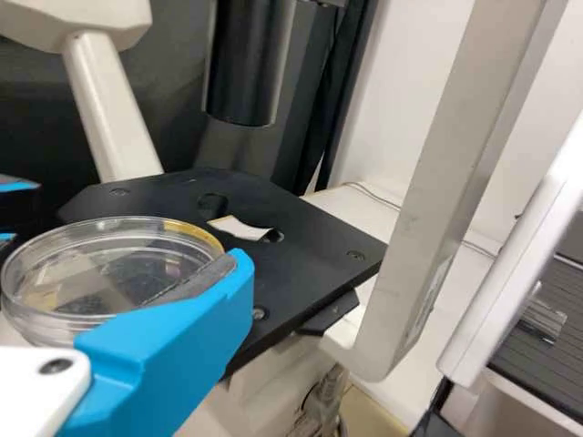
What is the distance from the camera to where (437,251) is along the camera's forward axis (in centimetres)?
19.9

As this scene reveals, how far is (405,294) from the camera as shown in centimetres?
21.3

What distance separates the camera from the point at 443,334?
1.776ft

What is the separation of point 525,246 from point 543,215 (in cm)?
1.8

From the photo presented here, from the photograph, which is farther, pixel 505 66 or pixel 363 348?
pixel 363 348

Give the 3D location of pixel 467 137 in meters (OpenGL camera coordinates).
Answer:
(0.076, 0.035, -0.177)

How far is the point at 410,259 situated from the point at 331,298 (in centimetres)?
6.3

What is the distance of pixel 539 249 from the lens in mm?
216

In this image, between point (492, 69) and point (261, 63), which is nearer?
point (492, 69)

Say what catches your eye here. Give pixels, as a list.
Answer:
- clear round plastic petri dish (86,278)

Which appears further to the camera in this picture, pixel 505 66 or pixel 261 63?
pixel 261 63

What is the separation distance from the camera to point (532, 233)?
0.22 meters

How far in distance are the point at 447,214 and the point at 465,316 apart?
0.08 metres

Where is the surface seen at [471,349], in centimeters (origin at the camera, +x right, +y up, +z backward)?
(10.1, -7.4, -23.2)

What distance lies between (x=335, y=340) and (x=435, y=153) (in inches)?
4.78

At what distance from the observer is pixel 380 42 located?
98.5cm

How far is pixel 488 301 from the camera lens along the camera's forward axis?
229mm

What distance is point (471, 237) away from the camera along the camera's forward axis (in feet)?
2.76
